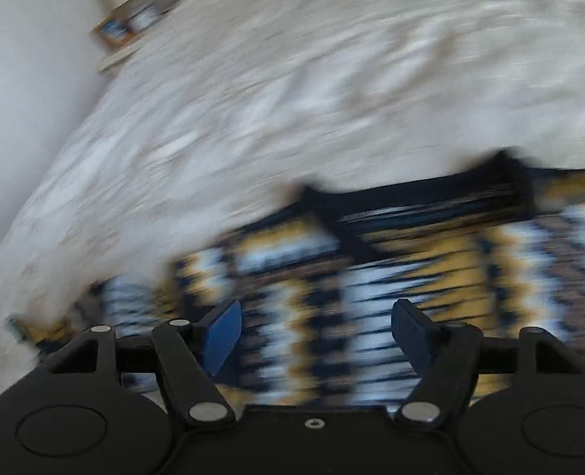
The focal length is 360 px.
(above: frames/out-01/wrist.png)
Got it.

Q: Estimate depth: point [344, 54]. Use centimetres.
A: roughly 41.4 cm
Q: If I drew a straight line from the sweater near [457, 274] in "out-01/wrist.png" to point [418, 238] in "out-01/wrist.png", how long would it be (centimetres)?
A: roughly 3.9 cm
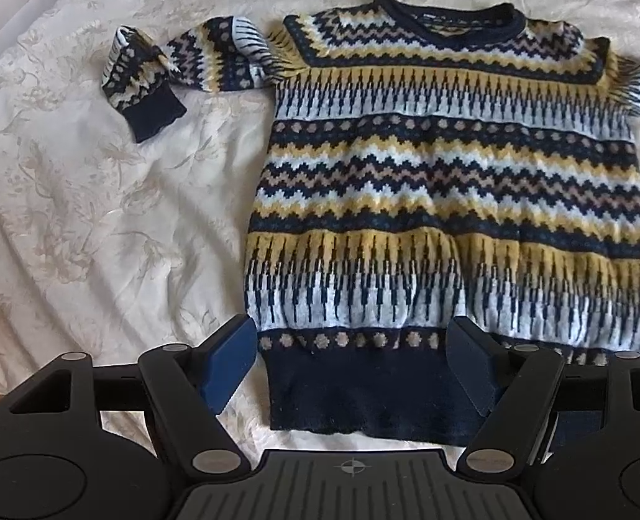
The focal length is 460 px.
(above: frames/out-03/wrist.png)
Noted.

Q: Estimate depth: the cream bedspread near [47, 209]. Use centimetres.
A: roughly 42.9 cm
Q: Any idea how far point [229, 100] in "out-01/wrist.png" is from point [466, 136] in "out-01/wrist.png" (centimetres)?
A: roughly 31.8 cm
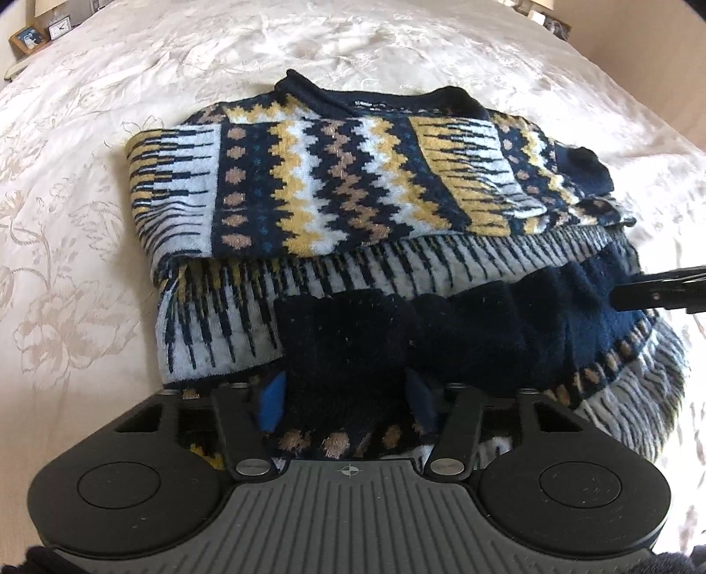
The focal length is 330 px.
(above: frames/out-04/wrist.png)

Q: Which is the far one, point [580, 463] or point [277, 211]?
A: point [277, 211]
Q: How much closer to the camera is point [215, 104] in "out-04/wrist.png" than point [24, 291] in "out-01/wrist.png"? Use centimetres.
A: 22.6 cm
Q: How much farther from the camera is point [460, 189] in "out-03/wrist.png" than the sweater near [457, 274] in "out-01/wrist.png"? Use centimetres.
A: 17.7 cm
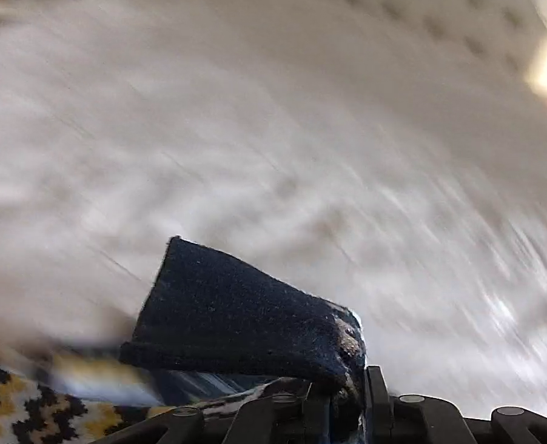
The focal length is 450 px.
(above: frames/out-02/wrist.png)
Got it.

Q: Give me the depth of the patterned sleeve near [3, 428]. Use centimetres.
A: roughly 20.6 cm
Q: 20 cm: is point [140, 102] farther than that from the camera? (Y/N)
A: Y
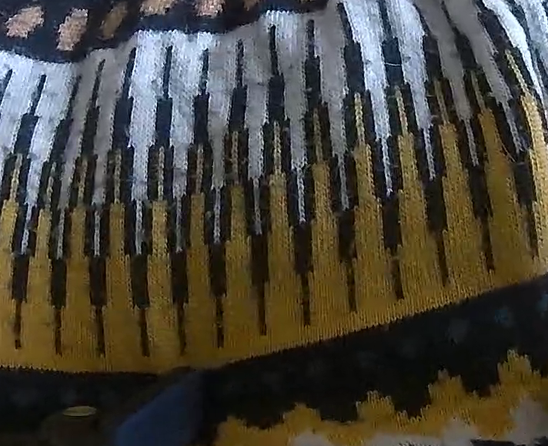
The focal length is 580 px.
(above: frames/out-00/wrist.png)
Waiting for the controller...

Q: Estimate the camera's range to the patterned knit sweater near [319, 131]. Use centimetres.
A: roughly 13.5 cm
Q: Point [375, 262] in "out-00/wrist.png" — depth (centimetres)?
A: roughly 12.5 cm
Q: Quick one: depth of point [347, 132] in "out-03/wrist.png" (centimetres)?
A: roughly 44.2 cm
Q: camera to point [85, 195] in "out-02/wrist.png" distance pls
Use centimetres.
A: roughly 40.3 cm
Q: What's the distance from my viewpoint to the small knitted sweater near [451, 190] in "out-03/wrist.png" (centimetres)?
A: roughly 39.0 cm
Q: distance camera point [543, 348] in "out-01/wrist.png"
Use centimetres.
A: roughly 7.2 cm
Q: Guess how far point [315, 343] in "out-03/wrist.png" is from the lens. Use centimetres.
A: roughly 34.1 cm
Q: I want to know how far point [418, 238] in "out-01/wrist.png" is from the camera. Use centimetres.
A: roughly 23.6 cm
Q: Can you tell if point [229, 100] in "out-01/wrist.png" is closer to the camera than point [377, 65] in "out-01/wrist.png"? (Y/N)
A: N
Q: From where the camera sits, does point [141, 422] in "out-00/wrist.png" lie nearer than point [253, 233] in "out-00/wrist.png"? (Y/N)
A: Y
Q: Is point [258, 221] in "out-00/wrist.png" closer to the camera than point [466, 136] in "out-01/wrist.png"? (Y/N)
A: Y
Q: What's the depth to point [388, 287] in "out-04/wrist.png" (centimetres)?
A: roughly 15.6 cm
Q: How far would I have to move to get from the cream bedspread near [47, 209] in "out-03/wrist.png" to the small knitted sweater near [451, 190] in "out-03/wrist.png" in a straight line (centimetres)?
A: roughly 40.8 cm
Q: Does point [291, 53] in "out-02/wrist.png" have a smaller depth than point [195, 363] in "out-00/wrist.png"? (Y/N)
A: N
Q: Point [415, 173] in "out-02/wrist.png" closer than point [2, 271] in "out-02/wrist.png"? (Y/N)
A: N
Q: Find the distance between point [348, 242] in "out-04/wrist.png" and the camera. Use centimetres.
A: roughly 16.2 cm
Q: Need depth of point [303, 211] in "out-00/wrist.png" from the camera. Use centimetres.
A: roughly 13.0 cm
